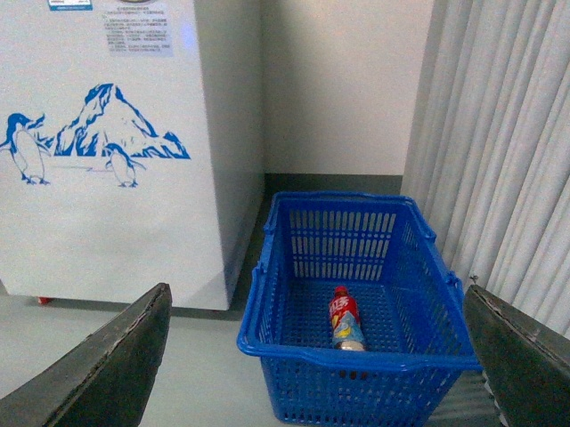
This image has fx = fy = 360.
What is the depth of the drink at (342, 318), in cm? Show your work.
Real span ≈ 6.0 cm
Edges: (330, 320), (359, 317)
Span in the image = sqrt((359 - 330)^2 + (320 - 317)^2) = 29 px
Depth = focal length * real span / span in the image = 360 * 6.0 / 29 = 74.5 cm
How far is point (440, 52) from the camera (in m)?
0.841
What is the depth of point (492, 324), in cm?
8.6
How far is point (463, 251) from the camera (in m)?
0.775
